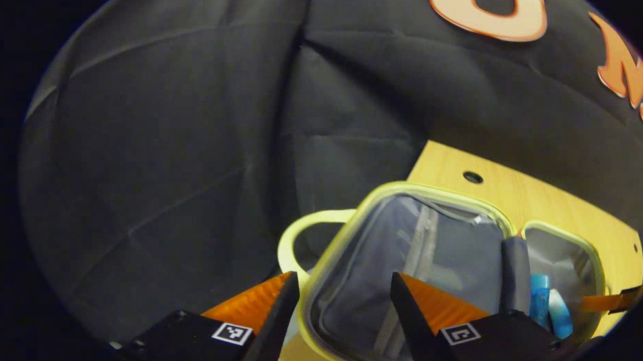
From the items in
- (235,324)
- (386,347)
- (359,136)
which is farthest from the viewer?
(359,136)

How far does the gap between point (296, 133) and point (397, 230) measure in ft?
1.860

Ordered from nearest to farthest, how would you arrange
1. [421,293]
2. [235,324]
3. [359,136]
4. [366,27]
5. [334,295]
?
[235,324] < [421,293] < [334,295] < [366,27] < [359,136]

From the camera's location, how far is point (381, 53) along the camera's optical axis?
0.491 metres

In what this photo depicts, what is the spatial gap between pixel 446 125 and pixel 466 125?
0.206 feet

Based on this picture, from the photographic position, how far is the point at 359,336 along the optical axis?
0.518ft

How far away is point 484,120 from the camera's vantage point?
0.450 metres

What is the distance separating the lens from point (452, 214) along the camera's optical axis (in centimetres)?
29.7

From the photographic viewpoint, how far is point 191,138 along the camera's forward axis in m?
0.463

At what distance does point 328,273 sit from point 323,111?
1.938 feet

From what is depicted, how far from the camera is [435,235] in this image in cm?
26.7

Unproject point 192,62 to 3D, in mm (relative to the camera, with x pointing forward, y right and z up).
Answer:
(372, -304, 302)

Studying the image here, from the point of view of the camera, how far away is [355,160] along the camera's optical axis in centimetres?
74.8

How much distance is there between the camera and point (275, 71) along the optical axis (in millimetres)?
578

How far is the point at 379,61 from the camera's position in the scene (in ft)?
1.678

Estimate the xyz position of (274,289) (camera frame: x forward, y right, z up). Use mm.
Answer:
(113, -29, -71)

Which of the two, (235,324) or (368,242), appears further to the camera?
(368,242)

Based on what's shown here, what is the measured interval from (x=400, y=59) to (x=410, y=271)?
0.557 metres

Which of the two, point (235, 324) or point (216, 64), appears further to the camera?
point (216, 64)

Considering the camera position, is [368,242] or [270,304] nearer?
[270,304]

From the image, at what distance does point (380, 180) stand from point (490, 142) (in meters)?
0.405

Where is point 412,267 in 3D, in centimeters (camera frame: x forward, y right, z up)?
(22.9, 10.7, -12.0)
